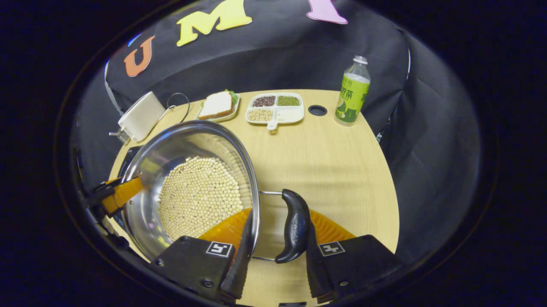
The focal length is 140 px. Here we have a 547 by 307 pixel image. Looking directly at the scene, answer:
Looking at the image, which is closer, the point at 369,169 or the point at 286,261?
the point at 286,261

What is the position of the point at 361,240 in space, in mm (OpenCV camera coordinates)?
(57, 62, 61)

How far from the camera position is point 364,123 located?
33.3cm

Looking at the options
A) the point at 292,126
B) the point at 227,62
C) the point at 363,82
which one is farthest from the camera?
the point at 227,62

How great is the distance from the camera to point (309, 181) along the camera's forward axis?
0.827 ft

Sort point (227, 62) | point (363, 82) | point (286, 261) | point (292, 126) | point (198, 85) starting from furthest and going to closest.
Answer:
1. point (198, 85)
2. point (227, 62)
3. point (292, 126)
4. point (363, 82)
5. point (286, 261)

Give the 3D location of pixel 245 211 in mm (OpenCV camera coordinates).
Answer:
(-30, 64, 130)

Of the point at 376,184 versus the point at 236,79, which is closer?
the point at 376,184

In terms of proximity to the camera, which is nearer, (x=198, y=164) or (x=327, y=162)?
(x=198, y=164)

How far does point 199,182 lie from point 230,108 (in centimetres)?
27.2

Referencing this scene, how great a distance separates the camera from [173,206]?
0.188m

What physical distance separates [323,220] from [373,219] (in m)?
0.176

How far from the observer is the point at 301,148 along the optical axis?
30.0 cm

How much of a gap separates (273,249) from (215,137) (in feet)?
0.732

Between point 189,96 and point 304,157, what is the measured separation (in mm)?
686

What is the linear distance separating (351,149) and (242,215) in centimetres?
27.9

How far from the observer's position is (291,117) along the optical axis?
34.9cm

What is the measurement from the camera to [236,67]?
466 millimetres

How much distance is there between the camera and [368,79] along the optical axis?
19.8 centimetres

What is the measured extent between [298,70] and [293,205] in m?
0.609

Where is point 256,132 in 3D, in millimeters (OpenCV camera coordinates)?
(-46, -72, 347)

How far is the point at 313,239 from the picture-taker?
8.0cm

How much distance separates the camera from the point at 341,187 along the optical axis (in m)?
0.236
